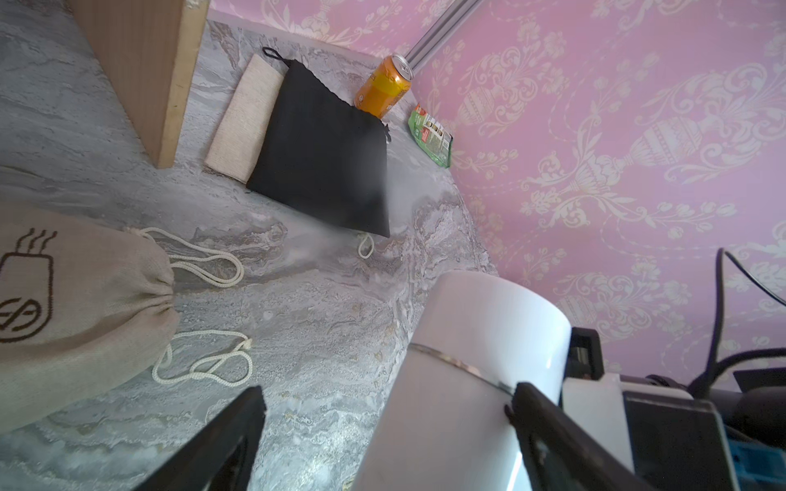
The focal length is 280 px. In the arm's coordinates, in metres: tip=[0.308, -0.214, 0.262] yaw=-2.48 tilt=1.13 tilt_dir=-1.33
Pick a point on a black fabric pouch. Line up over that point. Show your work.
Black fabric pouch: pixel (320, 169)
Spot straight below the gripper: (216, 400)
Error right in the picture ≈ 0.058 m
Error up in the picture ≈ 0.287 m
Picture right, in the arm's axes = (cos(yaw), sin(yaw)) = (cos(-2.48), sin(-2.48)) = (-0.789, -0.614)
Picture up, in the arm's axes = (-sin(yaw), cos(yaw)) = (0.614, -0.789)
Move = error right × picture right + error up × picture up = 0.058 × (-0.789, -0.614) + 0.287 × (0.614, -0.789) = (0.130, -0.262) m
New position = tip + move = (0.308, -0.214) + (0.130, -0.262) = (0.438, -0.476) m
Length of the move = √(0.130² + (-0.262)²) = 0.292 m
Lined up to begin with (within 0.02 m)? 0.292 ≥ 0.02, so no
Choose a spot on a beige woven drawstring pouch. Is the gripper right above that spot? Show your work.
Beige woven drawstring pouch: pixel (88, 316)
Spot straight below the gripper: (216, 400)
Error right in the picture ≈ -0.102 m
Error up in the picture ≈ 0.045 m
Picture right, in the arm's axes = (cos(yaw), sin(yaw)) = (cos(-2.48), sin(-2.48)) = (-0.789, -0.614)
Picture up, in the arm's axes = (-sin(yaw), cos(yaw)) = (0.614, -0.789)
Move = error right × picture right + error up × picture up = -0.102 × (-0.789, -0.614) + 0.045 × (0.614, -0.789) = (0.108, 0.027) m
New position = tip + move = (0.308, -0.214) + (0.108, 0.027) = (0.416, -0.187) m
Length of the move = √(0.108² + 0.027²) = 0.111 m
Lined up (within 0.02 m)? 0.111 ≥ 0.02, so no
